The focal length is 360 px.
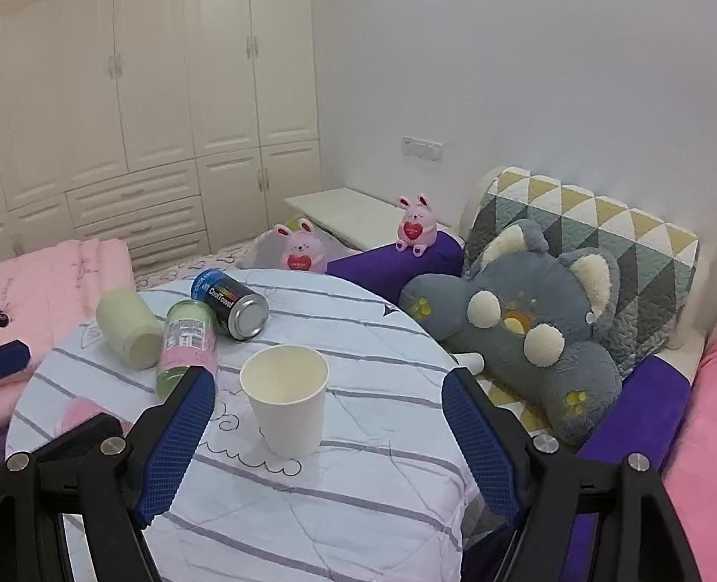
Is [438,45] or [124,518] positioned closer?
[124,518]

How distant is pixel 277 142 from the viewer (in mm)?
2027

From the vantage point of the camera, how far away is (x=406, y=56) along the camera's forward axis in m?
1.31

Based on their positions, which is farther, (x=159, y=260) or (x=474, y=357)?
(x=159, y=260)

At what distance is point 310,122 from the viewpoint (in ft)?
6.83

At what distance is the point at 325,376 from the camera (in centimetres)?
28.5

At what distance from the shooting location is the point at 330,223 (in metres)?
1.53

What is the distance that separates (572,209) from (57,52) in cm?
233.4

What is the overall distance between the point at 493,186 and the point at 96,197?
191.4 cm

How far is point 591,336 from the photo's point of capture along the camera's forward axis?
2.207ft

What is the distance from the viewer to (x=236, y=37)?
159.3cm

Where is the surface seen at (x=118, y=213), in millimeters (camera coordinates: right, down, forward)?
(-1323, -422, 1664)

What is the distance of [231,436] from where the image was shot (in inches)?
12.53

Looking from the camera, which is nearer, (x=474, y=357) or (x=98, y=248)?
(x=474, y=357)

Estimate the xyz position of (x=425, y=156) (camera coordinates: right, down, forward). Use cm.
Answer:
(28.9, -56.4, 144.7)

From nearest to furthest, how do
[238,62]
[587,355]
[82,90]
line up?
[587,355] → [82,90] → [238,62]

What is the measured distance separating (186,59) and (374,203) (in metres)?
1.31

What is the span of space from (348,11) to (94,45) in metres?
1.36

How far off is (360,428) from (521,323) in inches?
22.32

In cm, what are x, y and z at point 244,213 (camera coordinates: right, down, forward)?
(-68.9, -47.2, 210.4)

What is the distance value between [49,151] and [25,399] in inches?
69.70

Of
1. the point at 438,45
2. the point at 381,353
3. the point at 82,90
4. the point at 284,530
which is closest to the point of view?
the point at 284,530

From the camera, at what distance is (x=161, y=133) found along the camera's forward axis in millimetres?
1629
